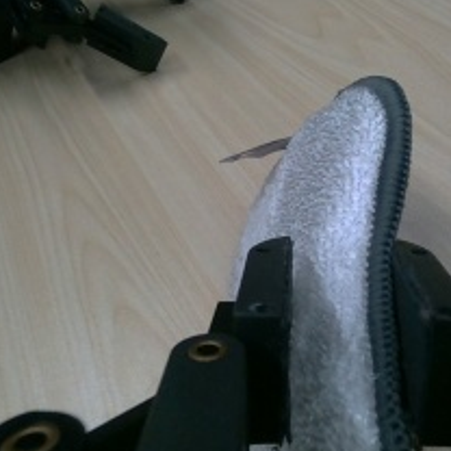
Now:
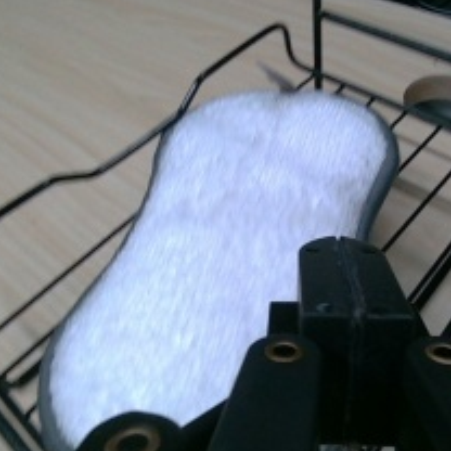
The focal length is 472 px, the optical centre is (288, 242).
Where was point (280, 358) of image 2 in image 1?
on the gripper
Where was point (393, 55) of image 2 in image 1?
out of view
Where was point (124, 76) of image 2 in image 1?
out of view
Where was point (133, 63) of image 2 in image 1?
out of view
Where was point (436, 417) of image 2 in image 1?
on the gripper
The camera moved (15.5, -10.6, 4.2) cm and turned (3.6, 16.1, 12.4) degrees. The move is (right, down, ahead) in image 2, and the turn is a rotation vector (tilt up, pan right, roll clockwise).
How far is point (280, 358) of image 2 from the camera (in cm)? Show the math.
In image 1: it moves with the camera, so can't triangulate
Estimated depth ≈ 7.0 cm
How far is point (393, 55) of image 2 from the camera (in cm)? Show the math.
In image 1: out of view, so can't triangulate
Estimated depth ≈ 29.6 cm
